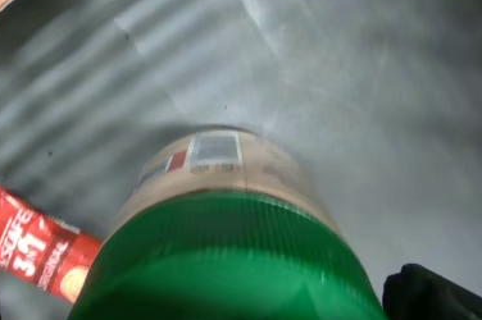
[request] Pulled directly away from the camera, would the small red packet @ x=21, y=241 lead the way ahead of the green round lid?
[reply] Yes.
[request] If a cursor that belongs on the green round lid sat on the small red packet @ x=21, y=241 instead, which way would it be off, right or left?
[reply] Left.
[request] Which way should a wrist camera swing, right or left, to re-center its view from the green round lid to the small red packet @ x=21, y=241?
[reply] Left.
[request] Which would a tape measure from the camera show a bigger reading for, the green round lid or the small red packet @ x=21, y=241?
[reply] The small red packet.
